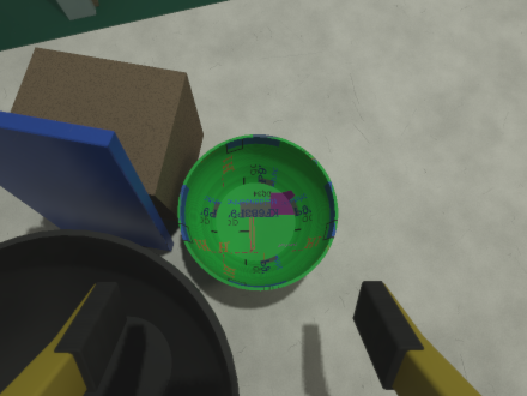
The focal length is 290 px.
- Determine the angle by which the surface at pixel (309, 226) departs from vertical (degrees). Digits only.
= 33
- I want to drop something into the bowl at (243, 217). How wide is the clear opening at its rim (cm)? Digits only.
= 9.5
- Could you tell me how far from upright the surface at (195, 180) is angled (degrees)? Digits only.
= 13
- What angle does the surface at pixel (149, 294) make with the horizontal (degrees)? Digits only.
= 49
